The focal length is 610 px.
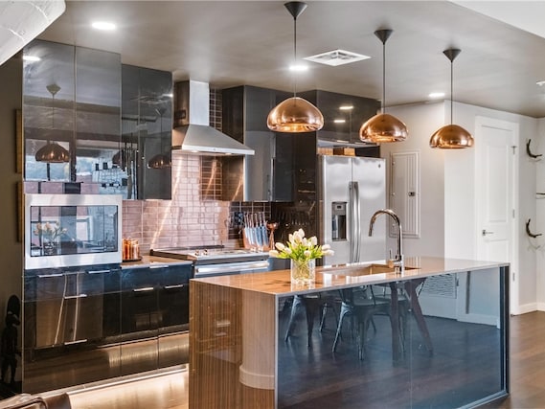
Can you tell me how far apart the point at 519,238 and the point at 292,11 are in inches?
213

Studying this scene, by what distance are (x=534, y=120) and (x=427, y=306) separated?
16.4 ft

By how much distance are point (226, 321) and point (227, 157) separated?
2970 millimetres

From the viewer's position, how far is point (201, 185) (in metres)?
5.96

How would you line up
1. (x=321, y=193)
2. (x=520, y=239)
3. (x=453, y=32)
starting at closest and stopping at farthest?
(x=453, y=32) < (x=321, y=193) < (x=520, y=239)

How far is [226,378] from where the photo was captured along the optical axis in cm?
325

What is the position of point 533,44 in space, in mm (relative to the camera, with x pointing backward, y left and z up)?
(-4357, -1833, 1126)

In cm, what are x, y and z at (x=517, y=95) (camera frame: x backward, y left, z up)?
(-637, -253, 112)

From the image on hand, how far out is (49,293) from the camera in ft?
13.7

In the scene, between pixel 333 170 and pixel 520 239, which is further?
pixel 520 239

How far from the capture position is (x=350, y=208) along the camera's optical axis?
627 cm

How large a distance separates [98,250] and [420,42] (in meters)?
2.72

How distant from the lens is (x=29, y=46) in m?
4.08

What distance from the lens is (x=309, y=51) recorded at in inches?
176

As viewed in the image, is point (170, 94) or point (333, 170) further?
point (333, 170)

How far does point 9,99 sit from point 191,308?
197 cm

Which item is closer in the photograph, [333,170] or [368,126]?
[368,126]

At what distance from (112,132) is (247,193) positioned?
1648 mm

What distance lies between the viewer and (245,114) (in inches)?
229

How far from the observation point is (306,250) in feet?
11.5

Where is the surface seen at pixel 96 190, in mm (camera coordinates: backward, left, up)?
(-4546, 1312, 107)

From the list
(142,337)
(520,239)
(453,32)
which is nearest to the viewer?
(453,32)

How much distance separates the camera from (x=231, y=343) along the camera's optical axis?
3211mm
